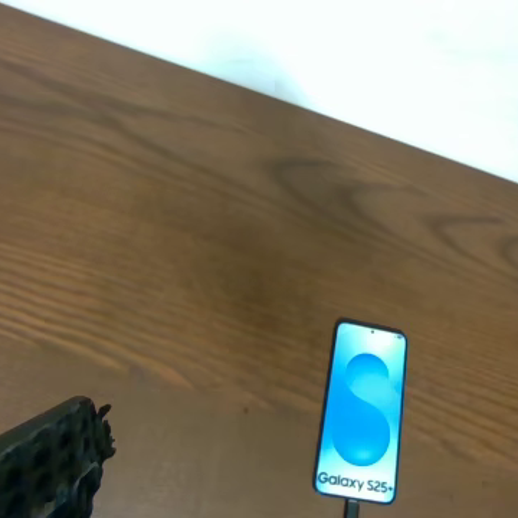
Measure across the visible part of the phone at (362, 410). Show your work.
True span ≈ 7.5 cm
Endpoints: (325, 406), (402, 415)
Span in pixels = √((402 - 325)² + (415 - 406)²) = 78 px
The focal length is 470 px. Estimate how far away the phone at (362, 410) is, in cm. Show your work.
Distance from the camera = focal length × true span / span in pixels = 470 × 7.5 / 78 = 45.2 cm
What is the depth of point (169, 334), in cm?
43.2
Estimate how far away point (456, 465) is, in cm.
44.7
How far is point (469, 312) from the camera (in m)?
0.519
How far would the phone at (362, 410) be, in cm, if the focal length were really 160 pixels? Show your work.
Distance from the camera = focal length × true span / span in pixels = 160 × 7.5 / 78 = 15.4 cm
